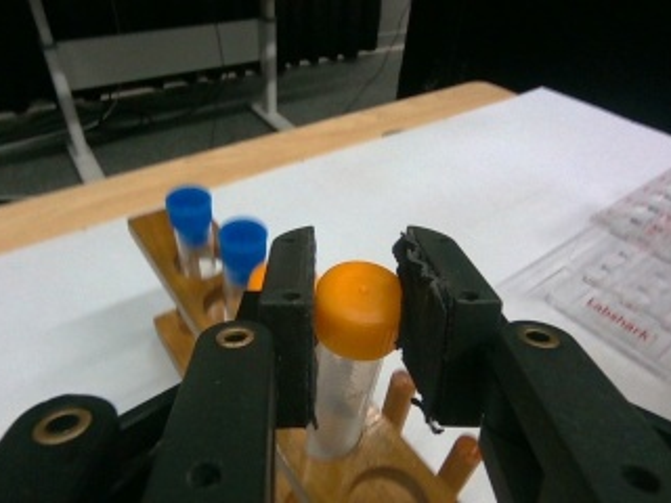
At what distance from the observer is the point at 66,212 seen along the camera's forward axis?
0.380 metres

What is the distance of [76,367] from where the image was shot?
0.245 m

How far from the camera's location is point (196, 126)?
1809 mm

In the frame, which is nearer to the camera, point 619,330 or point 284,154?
point 619,330

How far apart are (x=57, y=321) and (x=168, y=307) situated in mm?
66

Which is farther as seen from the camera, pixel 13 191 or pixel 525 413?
pixel 13 191

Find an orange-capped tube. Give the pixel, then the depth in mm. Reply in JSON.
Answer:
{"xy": [355, 309], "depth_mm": 85}

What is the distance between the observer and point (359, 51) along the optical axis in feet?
8.468

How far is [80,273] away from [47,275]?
0.022 metres

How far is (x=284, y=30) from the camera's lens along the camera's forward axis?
7.284ft

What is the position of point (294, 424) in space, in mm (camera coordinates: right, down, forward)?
(-8, 32, 83)

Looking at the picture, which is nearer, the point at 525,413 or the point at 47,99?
the point at 525,413

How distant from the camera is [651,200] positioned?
0.959ft

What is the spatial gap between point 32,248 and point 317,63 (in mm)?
2391

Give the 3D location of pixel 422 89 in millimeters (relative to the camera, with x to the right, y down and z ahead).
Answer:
(290, -546, 1542)

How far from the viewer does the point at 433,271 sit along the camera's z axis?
0.083 metres

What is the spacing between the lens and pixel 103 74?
149.7 cm

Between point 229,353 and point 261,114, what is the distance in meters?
1.945

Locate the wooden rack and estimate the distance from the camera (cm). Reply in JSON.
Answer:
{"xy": [160, 248], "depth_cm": 19.8}
